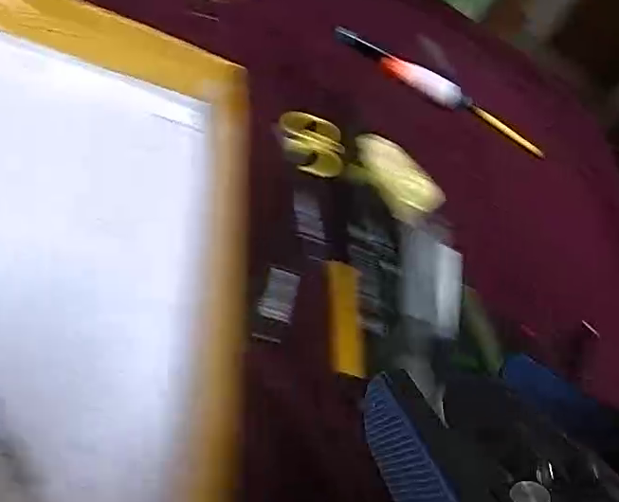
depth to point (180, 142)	33.0 cm
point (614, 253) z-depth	60.6 cm
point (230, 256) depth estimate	23.8 cm
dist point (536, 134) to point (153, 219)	56.3 cm
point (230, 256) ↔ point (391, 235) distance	15.6 cm
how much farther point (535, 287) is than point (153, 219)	17.5 cm
